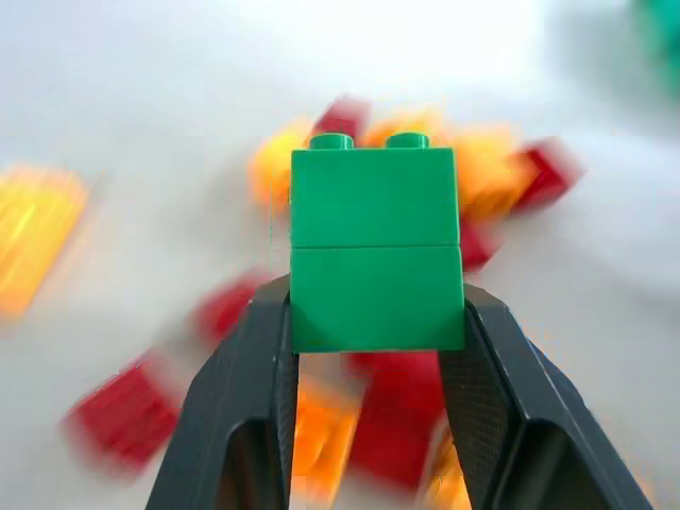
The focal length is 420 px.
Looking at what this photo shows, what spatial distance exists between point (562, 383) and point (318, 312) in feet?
0.14

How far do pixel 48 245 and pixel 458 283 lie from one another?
0.652 feet

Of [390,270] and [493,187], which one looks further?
[493,187]

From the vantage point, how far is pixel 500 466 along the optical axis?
6.2 cm

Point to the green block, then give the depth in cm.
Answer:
(377, 250), 8.1 cm

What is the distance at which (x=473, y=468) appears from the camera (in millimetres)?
70

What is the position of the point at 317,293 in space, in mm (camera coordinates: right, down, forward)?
(-4, 7, 80)

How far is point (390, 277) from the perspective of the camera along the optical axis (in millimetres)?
80

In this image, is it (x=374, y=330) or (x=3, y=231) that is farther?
(x=3, y=231)

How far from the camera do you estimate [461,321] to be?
0.08m

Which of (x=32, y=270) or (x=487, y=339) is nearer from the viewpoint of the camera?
(x=487, y=339)

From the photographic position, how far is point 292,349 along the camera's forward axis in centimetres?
7.8

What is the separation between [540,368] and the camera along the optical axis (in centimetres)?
6.3

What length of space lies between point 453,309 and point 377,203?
0.082ft

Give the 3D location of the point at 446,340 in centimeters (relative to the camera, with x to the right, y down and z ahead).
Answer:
(2.0, 1.5, 7.7)

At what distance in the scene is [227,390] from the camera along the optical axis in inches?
2.39

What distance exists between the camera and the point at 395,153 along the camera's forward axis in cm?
8.4
